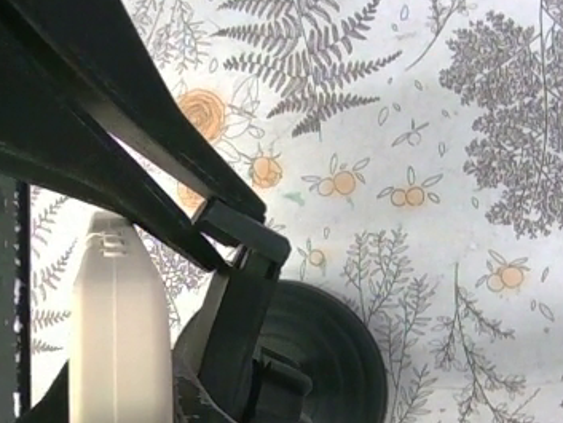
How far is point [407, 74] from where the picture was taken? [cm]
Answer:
39.8 cm.
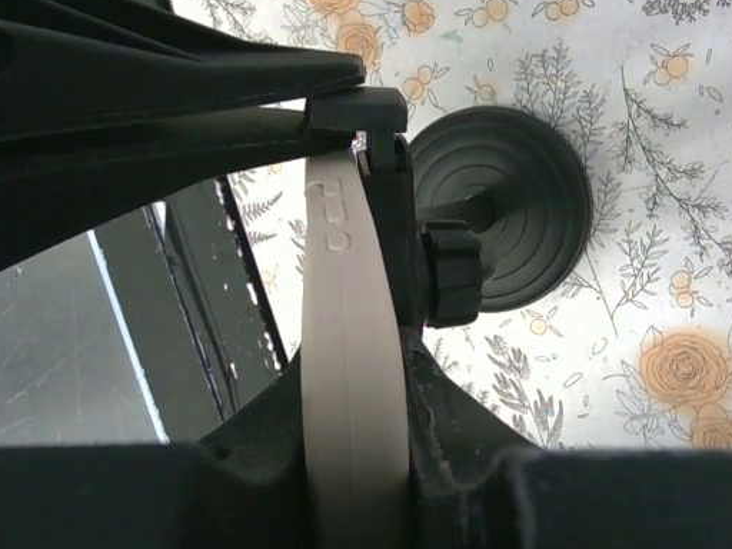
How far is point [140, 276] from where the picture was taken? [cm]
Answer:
45.3 cm.
